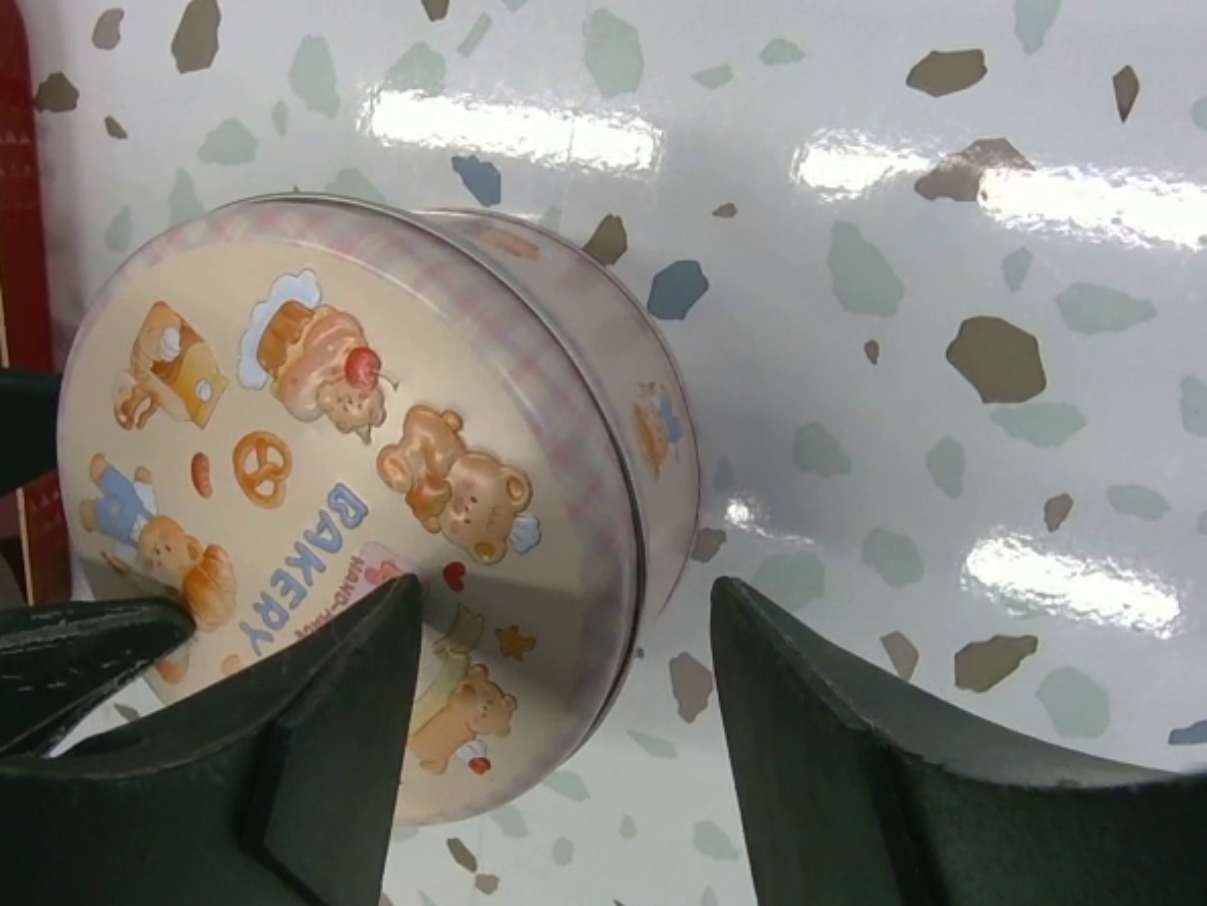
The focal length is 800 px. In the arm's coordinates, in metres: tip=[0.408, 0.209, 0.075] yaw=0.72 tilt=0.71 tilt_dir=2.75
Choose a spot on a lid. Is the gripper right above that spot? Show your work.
Lid: pixel (318, 408)
Where the gripper would land: (564, 597)
Gap right in the image ≈ -0.043 m
Gap up in the image ≈ 0.035 m
Image right, in the arm's axes = (cos(yaw), sin(yaw)) = (cos(0.72), sin(0.72)) = (0.752, 0.659)
Image up, in the arm's axes = (-sin(yaw), cos(yaw)) = (-0.659, 0.752)
Move = gap right × image right + gap up × image up = -0.043 × (0.752, 0.659) + 0.035 × (-0.659, 0.752) = (-0.055, -0.002) m
Target = tip + move = (0.408, 0.209) + (-0.055, -0.002) = (0.353, 0.207) m
Distance to move = √((-0.055)² + (-0.002)²) = 0.055 m
Lined up (within 0.02 m)? 0.055 ≥ 0.02, so no
